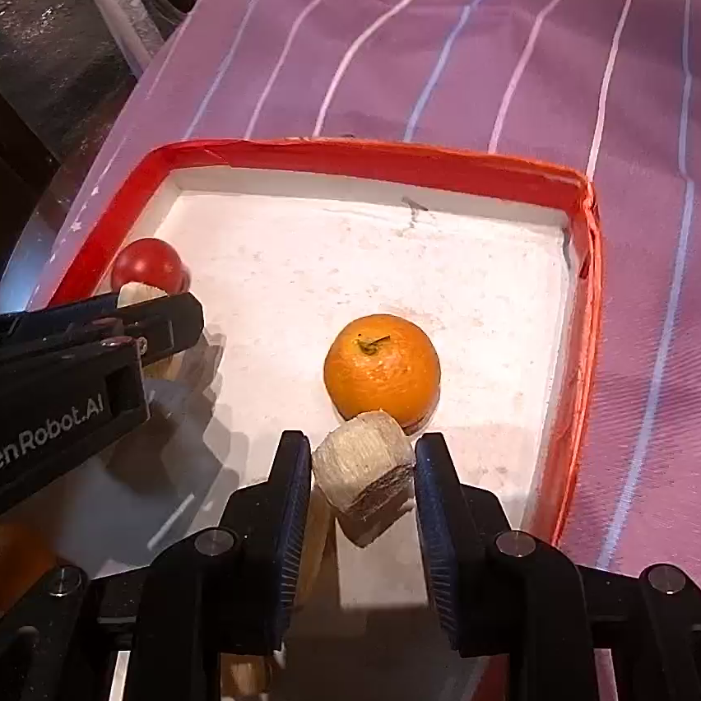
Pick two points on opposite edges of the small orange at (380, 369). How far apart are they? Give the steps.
Real span ≈ 3.3 cm
Edge pixels: (326, 357), (439, 383)
Span in the image = sqrt((439 - 326)^2 + (383 - 357)^2) = 116 px
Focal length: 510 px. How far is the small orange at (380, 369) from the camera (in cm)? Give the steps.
Depth = focal length * real span / span in the image = 510 * 3.3 / 116 = 14.5 cm
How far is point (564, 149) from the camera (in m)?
0.188
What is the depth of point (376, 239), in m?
0.198
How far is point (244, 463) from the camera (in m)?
0.162
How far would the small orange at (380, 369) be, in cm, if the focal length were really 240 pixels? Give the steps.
Depth = focal length * real span / span in the image = 240 * 3.3 / 116 = 6.8 cm
